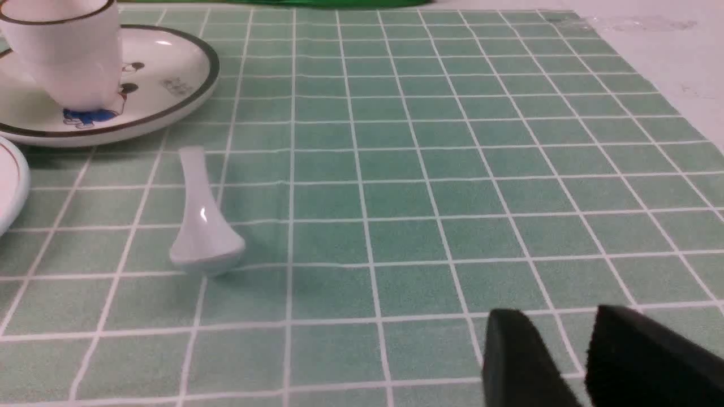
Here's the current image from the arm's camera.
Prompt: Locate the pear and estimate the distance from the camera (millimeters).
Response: There isn't a pear in this view.

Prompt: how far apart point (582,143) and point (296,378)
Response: They're about 297 millimetres apart.

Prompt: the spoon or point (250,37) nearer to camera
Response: The spoon, it seems.

